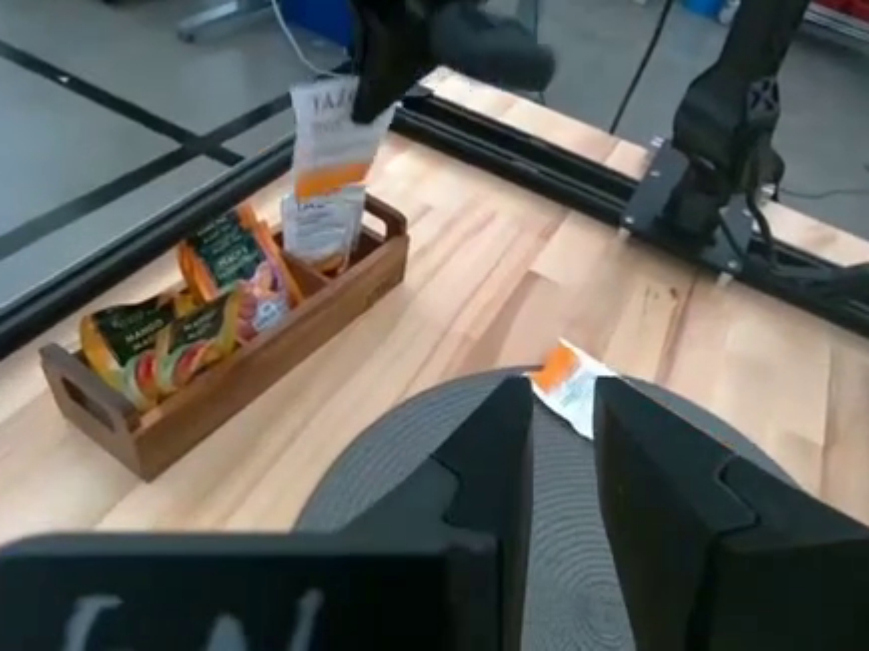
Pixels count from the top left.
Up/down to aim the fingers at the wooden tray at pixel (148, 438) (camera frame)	Down.
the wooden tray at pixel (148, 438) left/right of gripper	Left.
